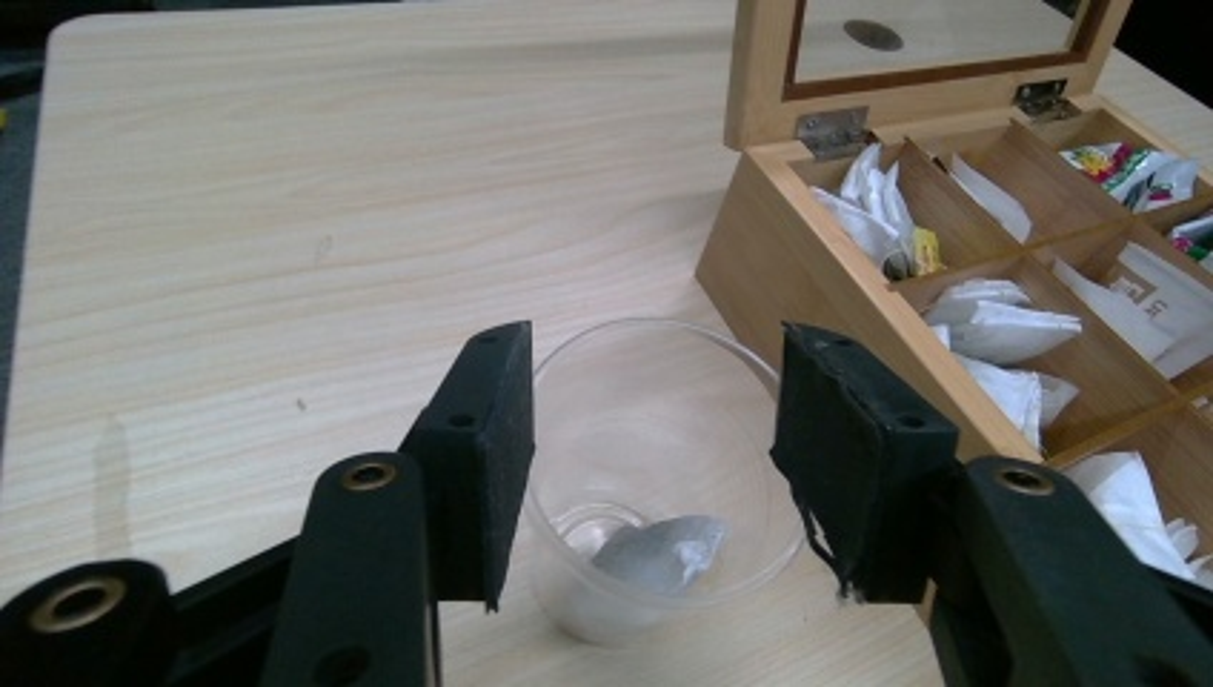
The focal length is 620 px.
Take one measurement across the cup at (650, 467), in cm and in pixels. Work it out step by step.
Actual size ~ 6.9 cm
Endpoints: (626, 322), (676, 615)
Apparent size = sqrt((676 - 626)**2 + (615 - 322)**2) = 297 px
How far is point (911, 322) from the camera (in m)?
0.201
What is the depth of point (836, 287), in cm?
21.9
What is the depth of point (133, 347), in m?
0.238
